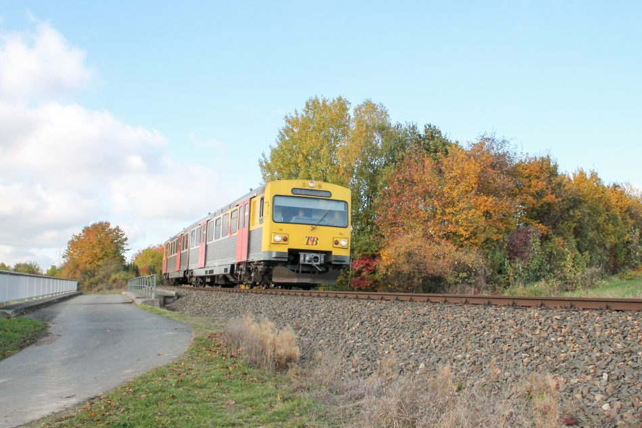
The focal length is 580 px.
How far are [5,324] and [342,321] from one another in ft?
23.1

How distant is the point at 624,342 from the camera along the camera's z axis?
694 cm

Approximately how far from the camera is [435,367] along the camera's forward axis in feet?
27.2

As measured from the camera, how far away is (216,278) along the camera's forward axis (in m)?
25.1

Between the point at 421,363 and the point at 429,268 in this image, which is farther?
the point at 429,268

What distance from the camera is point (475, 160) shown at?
28864 millimetres

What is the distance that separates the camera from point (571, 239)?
94.1 ft

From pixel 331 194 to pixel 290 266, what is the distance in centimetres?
260

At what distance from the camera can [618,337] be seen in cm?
711

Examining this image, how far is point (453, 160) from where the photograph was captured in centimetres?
2827

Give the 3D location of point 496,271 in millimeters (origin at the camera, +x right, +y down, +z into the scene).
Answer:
(7461, 2459, 24780)

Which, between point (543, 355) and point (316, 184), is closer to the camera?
point (543, 355)

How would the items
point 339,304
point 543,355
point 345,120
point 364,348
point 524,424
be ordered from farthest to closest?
point 345,120 → point 339,304 → point 364,348 → point 543,355 → point 524,424

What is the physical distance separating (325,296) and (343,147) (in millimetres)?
20454

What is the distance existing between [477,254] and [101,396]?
19735 mm

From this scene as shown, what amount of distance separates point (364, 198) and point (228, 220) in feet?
44.9

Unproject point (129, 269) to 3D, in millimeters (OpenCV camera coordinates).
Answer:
(-20468, 5960, 61715)

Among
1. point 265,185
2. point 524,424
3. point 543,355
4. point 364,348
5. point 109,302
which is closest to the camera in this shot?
point 524,424

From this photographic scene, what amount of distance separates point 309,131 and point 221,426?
32881 millimetres

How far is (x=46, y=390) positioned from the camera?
709 cm

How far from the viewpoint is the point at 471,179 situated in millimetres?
26528

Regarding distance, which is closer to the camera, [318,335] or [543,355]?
[543,355]

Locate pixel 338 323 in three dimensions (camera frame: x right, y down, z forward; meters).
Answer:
(0.35, 2.18, 11.56)
